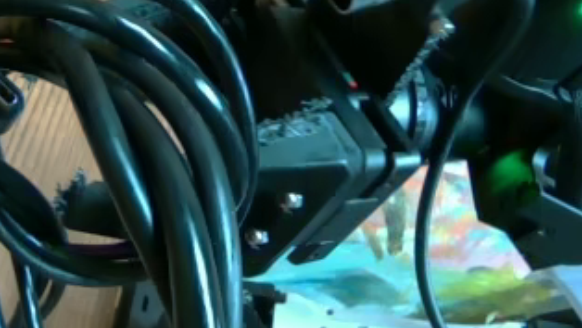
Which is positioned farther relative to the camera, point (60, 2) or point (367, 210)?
point (367, 210)

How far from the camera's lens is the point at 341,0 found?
0.592 feet

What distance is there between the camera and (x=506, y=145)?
27.7 centimetres

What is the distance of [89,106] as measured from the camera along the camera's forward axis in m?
0.082

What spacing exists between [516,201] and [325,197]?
0.127 metres

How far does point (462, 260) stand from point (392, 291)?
0.190m

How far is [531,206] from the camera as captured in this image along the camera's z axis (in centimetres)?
26.8

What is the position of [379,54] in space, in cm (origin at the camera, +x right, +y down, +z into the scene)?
(2.8, -3.5, 19.7)

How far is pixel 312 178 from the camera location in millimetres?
173

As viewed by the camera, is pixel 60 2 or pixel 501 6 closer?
pixel 60 2

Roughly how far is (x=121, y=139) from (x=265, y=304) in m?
0.396

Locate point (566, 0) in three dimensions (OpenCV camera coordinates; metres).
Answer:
(0.096, -0.058, 0.220)

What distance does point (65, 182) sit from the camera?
56.6 cm

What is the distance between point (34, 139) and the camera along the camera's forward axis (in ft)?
1.811

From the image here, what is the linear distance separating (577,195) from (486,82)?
6.6 centimetres

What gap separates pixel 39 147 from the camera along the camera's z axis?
1.818 feet

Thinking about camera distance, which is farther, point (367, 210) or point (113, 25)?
point (367, 210)

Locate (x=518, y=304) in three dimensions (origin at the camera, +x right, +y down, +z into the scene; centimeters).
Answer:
(52.8, 32.9, 152.6)

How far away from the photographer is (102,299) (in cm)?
55.7

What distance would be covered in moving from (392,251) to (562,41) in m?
1.184

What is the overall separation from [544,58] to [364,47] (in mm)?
83
